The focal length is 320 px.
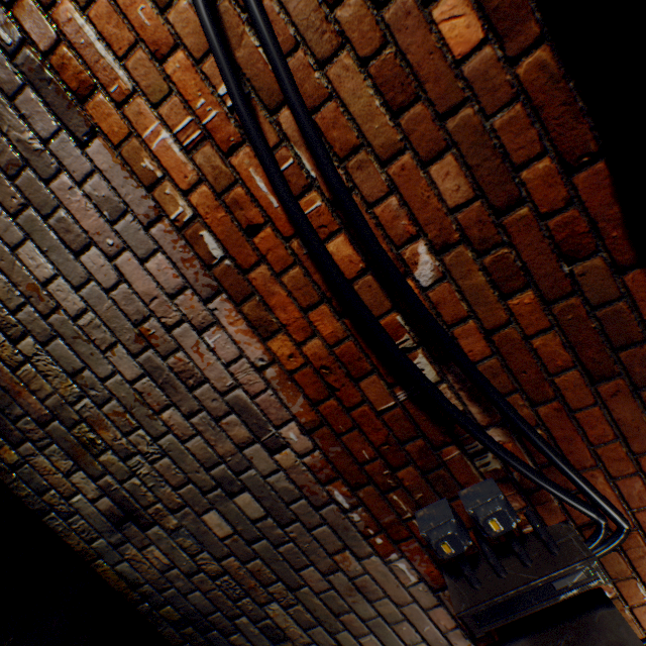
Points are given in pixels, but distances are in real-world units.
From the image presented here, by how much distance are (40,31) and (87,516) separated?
5.98ft

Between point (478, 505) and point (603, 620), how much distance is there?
26.8 inches

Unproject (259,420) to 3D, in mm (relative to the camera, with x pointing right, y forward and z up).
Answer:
(-247, 1263, -381)

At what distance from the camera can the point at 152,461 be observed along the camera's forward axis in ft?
4.45

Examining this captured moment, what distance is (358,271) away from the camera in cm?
106

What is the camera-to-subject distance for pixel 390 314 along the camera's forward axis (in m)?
1.09

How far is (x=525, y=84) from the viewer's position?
0.81m

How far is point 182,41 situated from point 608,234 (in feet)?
4.32

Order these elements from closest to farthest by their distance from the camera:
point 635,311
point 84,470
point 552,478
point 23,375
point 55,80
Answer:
point 635,311 < point 55,80 < point 552,478 < point 23,375 < point 84,470

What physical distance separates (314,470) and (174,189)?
1.16 m

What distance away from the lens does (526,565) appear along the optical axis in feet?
3.86

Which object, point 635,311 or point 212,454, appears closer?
point 635,311

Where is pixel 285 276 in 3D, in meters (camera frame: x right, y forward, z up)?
(-0.13, 1.10, 0.16)

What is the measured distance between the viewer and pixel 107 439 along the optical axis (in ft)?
4.41

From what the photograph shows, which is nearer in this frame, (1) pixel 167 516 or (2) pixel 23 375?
(2) pixel 23 375

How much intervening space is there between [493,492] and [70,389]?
5.48ft

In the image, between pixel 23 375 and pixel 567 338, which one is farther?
pixel 23 375

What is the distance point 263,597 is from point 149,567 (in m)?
0.55

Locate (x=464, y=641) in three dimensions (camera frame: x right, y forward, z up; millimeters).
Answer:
(649, 1479, -1458)

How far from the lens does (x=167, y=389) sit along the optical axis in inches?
49.6

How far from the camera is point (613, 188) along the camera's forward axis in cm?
83

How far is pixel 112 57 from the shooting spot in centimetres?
97

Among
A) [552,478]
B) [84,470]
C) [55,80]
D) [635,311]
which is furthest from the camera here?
[84,470]
